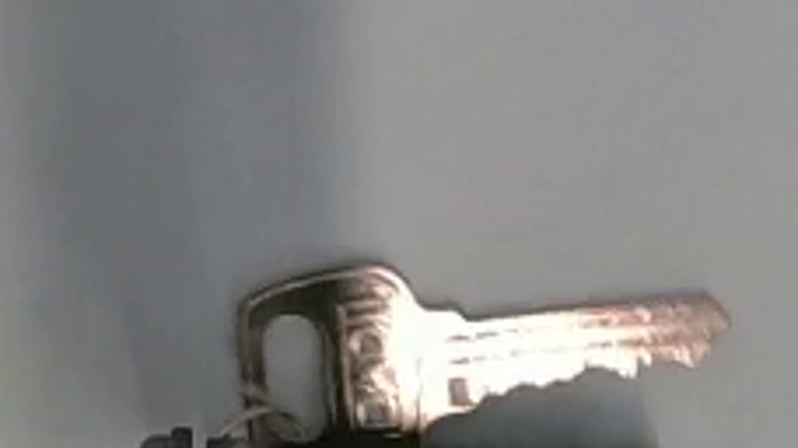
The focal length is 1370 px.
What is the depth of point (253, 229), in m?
0.149
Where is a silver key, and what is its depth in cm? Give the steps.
Pixel: (400, 362)
Endpoints: (239, 350), (705, 350)
Apparent size = 705 - 239 = 466 px
True size ~ 5.2 cm
Distance from the camera = focal length * true size / apparent size = 1370 * 5.2 / 466 = 15.3 cm
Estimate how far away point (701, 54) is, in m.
0.140
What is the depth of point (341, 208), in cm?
14.8
